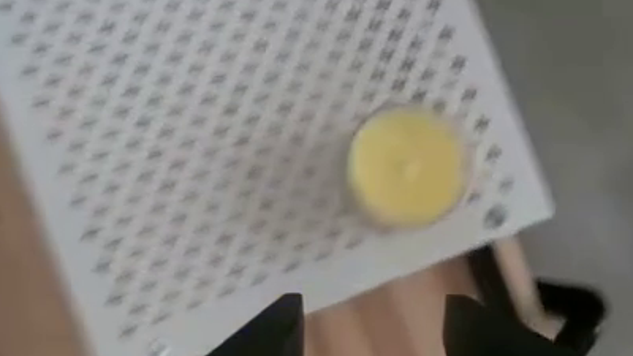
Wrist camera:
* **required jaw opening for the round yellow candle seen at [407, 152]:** 2 in
